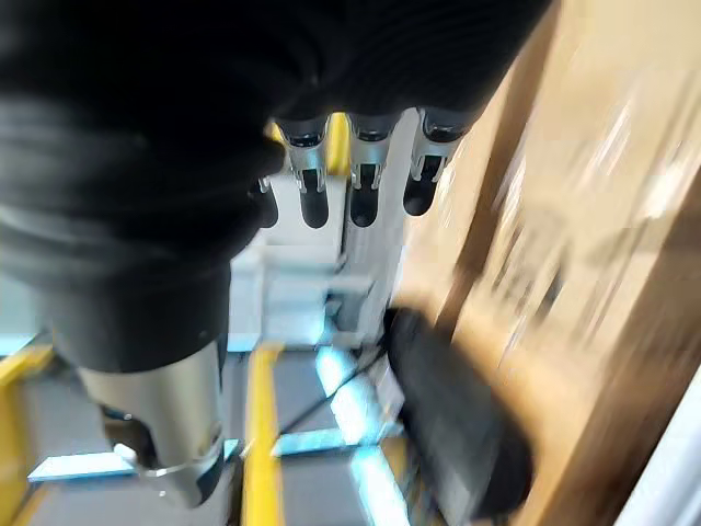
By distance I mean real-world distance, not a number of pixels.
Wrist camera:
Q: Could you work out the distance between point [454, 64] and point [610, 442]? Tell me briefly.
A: It's about 36.8 cm.
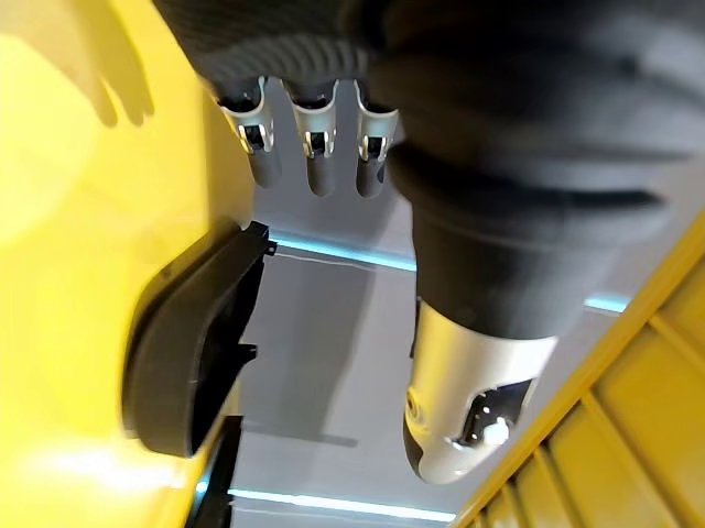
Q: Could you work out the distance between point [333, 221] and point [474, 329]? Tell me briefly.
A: It's about 71.0 cm.
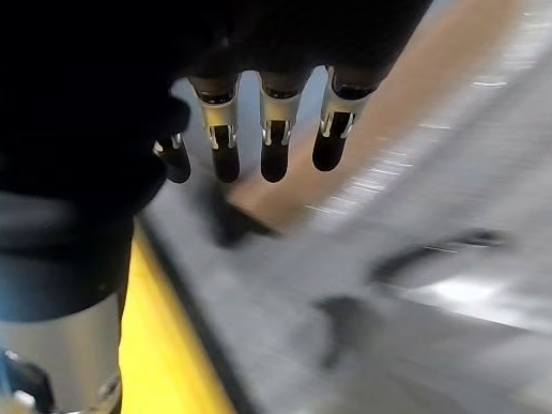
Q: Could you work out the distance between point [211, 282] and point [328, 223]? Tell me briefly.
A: It's about 26.4 cm.
